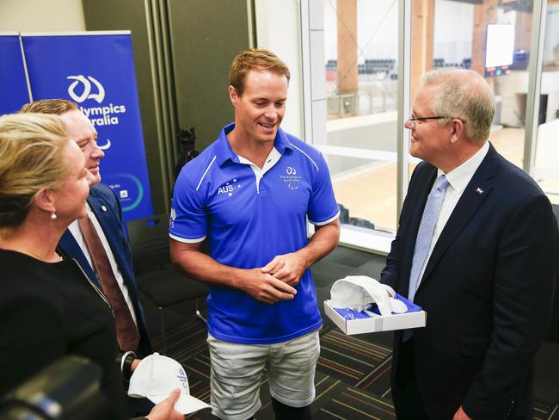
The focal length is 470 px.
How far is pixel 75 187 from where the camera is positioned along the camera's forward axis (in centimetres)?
108

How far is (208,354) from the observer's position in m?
3.24

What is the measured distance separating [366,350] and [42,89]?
3.17 metres

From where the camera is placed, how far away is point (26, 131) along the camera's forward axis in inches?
38.5

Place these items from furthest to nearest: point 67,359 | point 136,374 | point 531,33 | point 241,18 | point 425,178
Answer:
point 241,18 > point 531,33 > point 425,178 > point 136,374 > point 67,359

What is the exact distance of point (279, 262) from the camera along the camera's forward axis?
5.56ft

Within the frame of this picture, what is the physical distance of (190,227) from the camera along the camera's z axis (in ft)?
5.80

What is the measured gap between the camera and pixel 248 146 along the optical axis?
1790 millimetres

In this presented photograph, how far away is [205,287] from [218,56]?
2.57 meters

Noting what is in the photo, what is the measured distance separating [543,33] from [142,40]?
150 inches

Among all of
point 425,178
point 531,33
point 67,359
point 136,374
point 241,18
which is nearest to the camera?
point 67,359

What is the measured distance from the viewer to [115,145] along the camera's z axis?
4.05 m

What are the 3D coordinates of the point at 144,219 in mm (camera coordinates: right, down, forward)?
(-957, 70, 3336)

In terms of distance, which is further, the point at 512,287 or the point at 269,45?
the point at 269,45

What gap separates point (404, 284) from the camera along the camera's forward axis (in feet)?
5.48

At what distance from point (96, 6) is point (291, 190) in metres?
4.68

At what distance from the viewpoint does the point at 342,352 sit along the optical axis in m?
3.20

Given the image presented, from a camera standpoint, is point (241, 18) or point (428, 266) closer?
point (428, 266)

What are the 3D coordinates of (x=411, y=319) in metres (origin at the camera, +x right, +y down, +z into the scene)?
(0.40, 0.33, 1.43)

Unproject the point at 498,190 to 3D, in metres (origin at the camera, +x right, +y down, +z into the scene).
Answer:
(0.63, -0.06, 1.36)

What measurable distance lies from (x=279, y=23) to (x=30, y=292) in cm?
405

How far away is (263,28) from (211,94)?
35.3 inches
